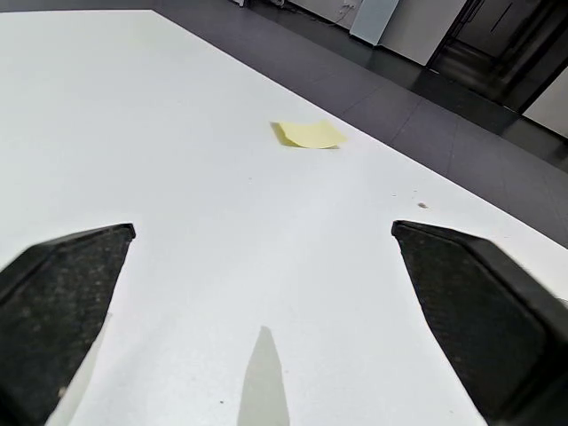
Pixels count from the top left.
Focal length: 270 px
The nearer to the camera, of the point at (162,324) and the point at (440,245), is the point at (440,245).
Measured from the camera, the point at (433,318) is 3.0 inches away.
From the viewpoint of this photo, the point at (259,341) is 5.9 inches away.
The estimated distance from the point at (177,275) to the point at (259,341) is 2.5 inches.
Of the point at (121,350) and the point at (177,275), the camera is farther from the point at (177,275).
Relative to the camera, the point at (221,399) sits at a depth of 5.0 inches.
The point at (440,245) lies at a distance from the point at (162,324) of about 5.3 inches.
